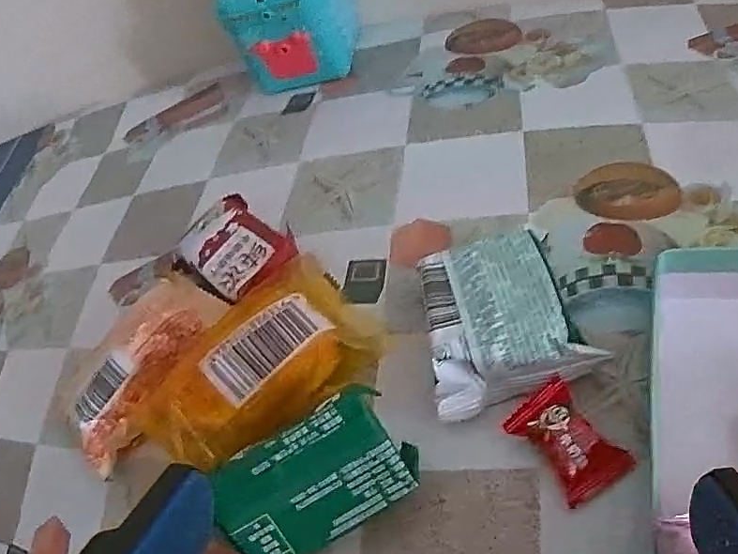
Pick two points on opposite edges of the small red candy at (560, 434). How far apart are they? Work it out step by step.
Real span ≈ 4.4 cm
Opposite edges: (528, 397), (606, 489)
Span in the image = √((606 − 528)² + (489 − 397)²) = 121 px
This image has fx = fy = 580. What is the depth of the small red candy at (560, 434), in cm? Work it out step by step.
Distance = focal length × real span ÷ span in the image = 580 × 4.4 ÷ 121 = 21.1 cm
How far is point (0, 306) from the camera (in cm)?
32.8
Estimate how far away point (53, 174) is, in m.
0.41
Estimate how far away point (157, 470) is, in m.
0.23
